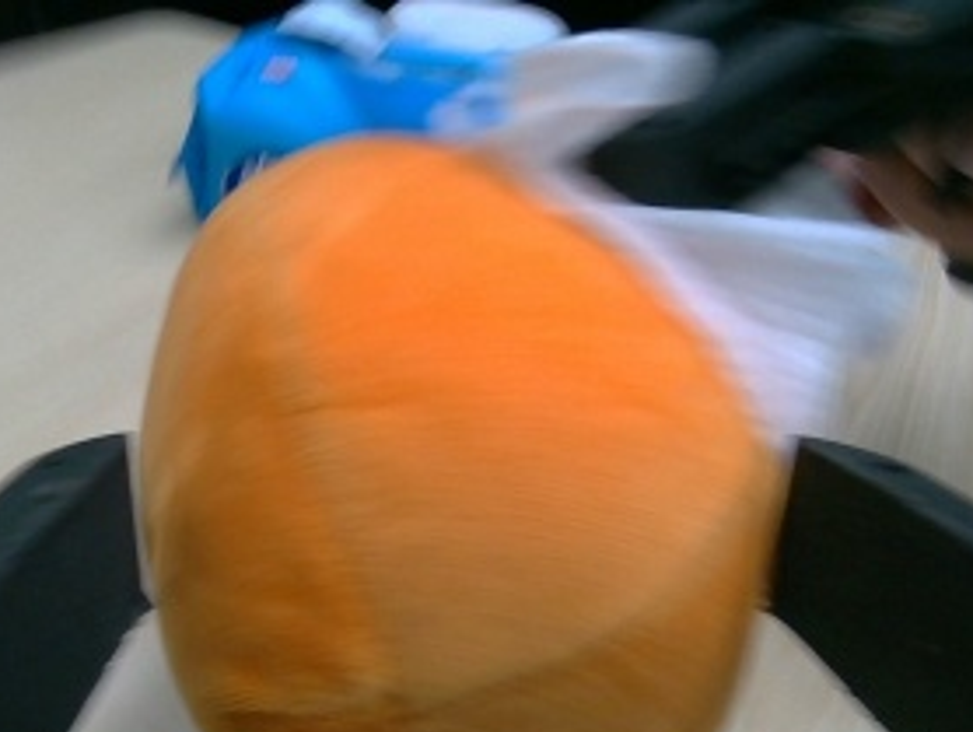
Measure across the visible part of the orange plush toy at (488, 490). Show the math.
Physical span ≈ 7.3 cm
Opposite edges: (145, 490), (782, 490)
Apparent span = 782 − 145 = 637 px
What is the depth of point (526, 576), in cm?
7.1
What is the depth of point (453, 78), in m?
0.298
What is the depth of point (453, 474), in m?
0.072
